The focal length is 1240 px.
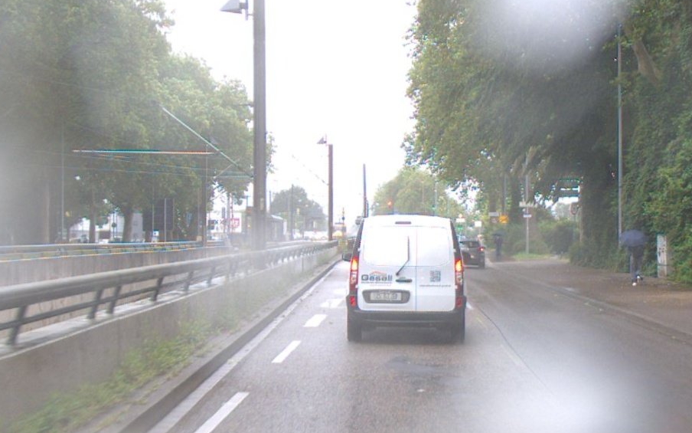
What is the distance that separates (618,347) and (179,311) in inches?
257

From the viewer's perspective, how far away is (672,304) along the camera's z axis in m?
26.0

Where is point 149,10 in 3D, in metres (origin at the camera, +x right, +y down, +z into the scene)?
(-12.10, -12.10, 77.15)

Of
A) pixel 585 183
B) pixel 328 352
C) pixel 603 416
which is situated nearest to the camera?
pixel 603 416

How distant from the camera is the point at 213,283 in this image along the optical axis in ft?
61.5

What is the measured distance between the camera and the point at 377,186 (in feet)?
55.9

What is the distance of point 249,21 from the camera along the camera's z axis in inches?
1098

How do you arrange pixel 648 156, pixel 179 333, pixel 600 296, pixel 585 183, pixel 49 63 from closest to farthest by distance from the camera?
pixel 179 333 < pixel 600 296 < pixel 648 156 < pixel 585 183 < pixel 49 63

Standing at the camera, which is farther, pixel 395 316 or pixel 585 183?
pixel 585 183

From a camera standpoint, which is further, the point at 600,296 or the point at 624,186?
the point at 624,186

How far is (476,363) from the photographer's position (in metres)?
14.8

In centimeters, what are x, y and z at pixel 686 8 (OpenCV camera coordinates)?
(804, -469, 2889)

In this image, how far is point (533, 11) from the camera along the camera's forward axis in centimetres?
4885

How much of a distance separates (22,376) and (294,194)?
936cm

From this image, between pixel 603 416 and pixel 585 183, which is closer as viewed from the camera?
pixel 603 416

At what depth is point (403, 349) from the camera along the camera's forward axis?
55.6 feet

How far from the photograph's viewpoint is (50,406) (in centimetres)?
858

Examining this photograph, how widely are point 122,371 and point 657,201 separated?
31.5 m

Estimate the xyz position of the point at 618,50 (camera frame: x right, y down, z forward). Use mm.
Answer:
(11453, -6628, 51624)

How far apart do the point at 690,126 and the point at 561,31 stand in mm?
12569

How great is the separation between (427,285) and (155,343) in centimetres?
538

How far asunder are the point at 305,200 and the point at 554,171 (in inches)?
1414

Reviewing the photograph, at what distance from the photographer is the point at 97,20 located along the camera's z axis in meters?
71.1
